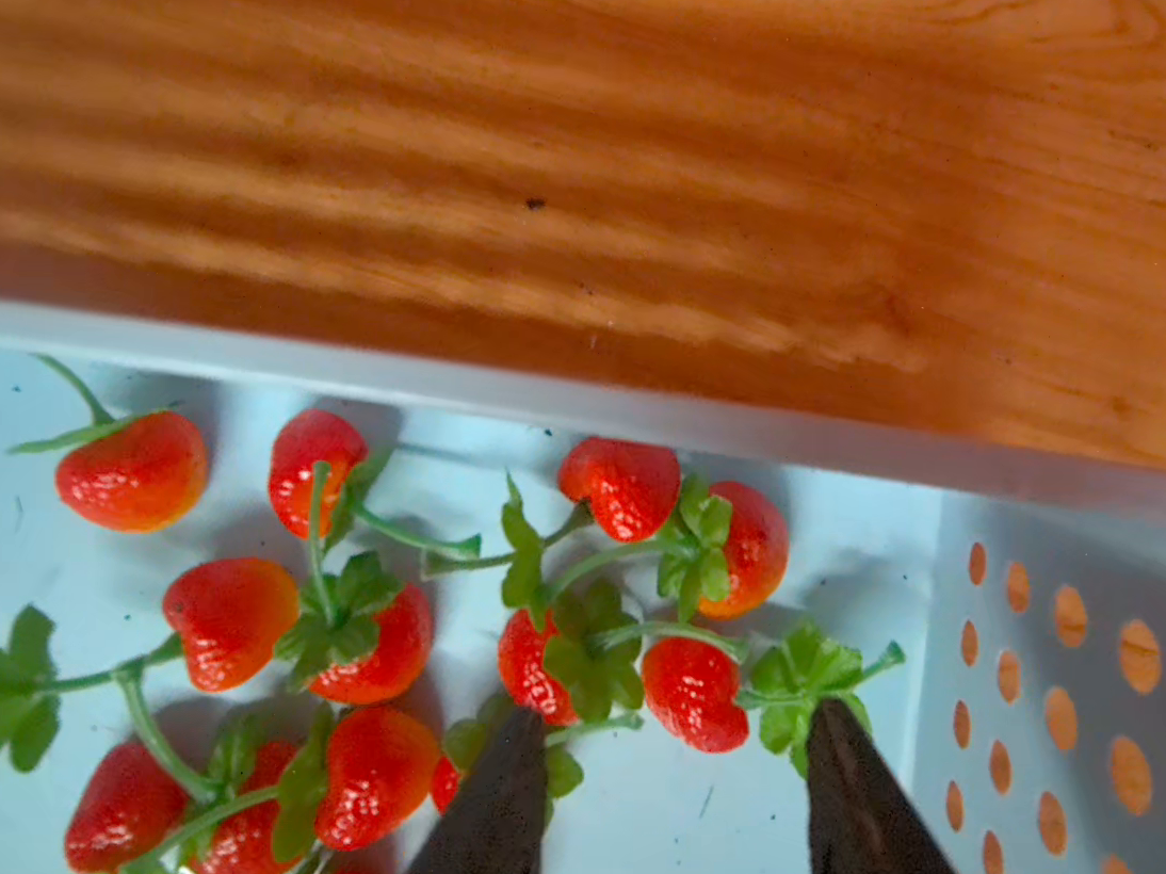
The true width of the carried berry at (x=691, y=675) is 21 mm.
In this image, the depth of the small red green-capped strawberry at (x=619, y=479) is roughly 154 mm.
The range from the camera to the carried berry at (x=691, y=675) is 156 mm.
